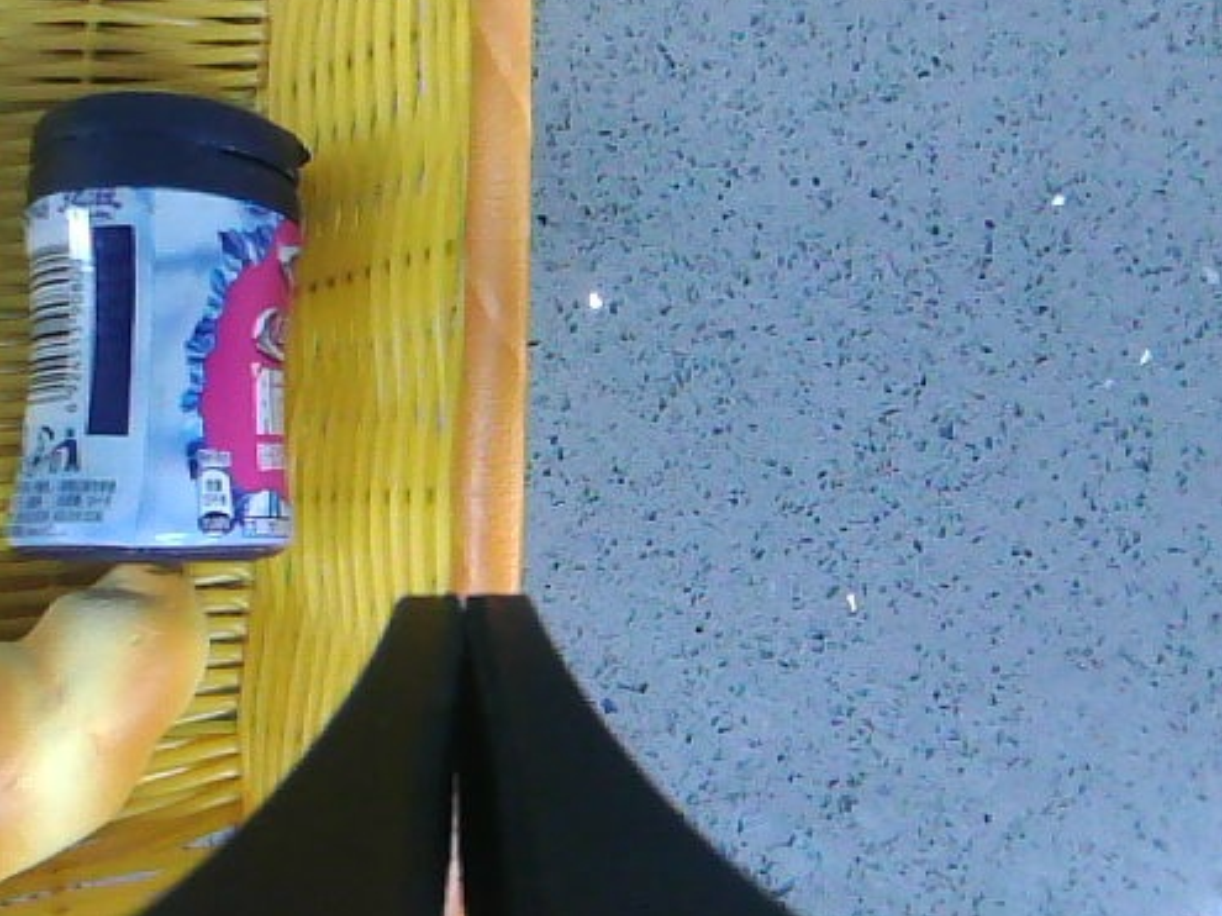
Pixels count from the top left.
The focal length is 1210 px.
Input: Give me the width of the jar located at column 156, row 354, please. Reply in plain English.
Output: The true width of the jar located at column 156, row 354 is 43 mm.
Input: Work out how long the jar located at column 156, row 354 is. Reply in plain English.
Output: The overall length of the jar located at column 156, row 354 works out to 79 mm.
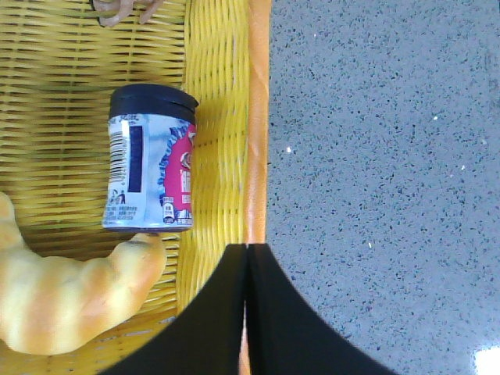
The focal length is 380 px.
Input: Give me the width of the dark-lidded can located at column 152, row 167, please. Reply in plain English.
Output: The true width of the dark-lidded can located at column 152, row 167 is 43 mm.
Input: Work out how long the dark-lidded can located at column 152, row 167 is. Reply in plain English.
Output: The overall length of the dark-lidded can located at column 152, row 167 works out to 79 mm.
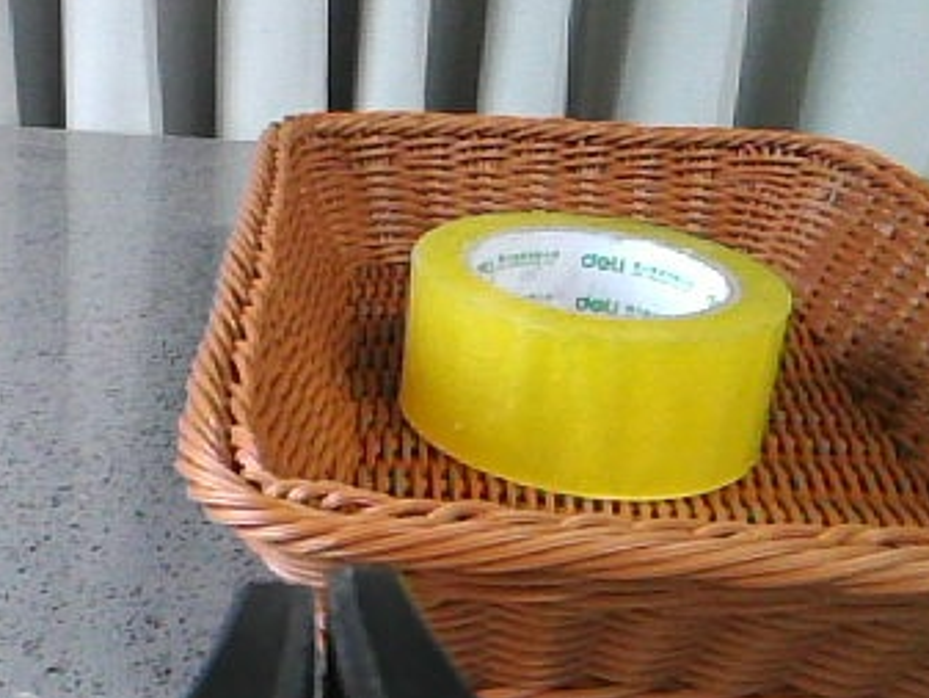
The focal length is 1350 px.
Input: Give me the width of the tape located at column 594, row 354, please. Reply in plain English.
Output: The true width of the tape located at column 594, row 354 is 105 mm.
